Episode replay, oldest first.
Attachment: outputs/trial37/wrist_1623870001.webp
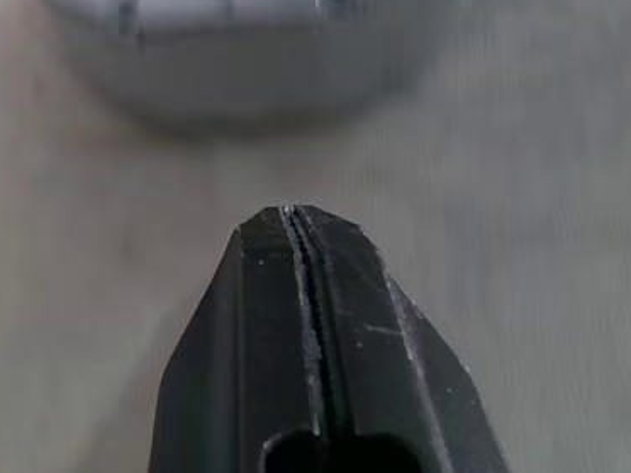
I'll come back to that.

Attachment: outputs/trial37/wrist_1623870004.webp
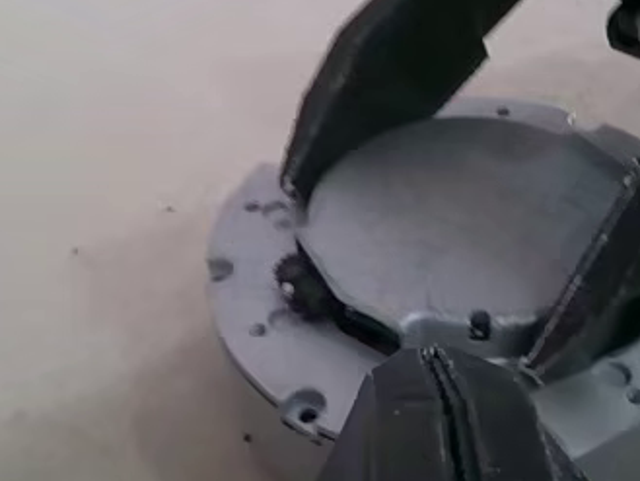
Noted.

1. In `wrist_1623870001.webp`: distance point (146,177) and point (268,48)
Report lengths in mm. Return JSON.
{"value_mm": 34}
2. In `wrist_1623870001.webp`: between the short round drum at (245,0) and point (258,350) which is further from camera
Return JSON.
{"value": "short round drum at (245,0)"}
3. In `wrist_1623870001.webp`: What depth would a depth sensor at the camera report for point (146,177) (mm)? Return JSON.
{"value_mm": 119}
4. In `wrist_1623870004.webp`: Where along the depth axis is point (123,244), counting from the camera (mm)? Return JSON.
{"value_mm": 202}
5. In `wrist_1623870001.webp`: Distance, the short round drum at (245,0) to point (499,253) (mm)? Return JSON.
{"value_mm": 56}
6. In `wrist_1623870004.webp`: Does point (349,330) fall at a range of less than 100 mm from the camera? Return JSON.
{"value": false}
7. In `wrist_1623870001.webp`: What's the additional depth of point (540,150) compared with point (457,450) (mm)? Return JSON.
{"value_mm": 59}
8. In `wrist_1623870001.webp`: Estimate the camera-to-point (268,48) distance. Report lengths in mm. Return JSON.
{"value_mm": 104}
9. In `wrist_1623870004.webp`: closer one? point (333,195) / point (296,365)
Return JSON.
{"value": "point (296,365)"}
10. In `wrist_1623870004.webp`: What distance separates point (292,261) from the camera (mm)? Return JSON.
{"value_mm": 140}
